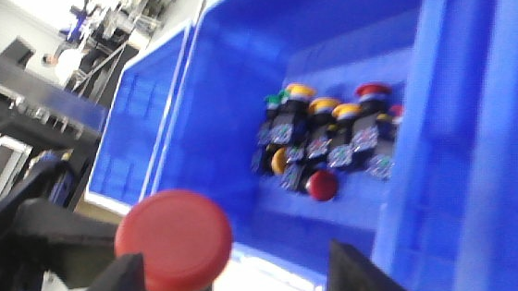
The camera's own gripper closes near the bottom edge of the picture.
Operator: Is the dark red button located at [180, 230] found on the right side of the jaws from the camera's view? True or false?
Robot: false
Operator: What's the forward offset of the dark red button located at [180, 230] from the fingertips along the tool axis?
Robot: 2.2 centimetres
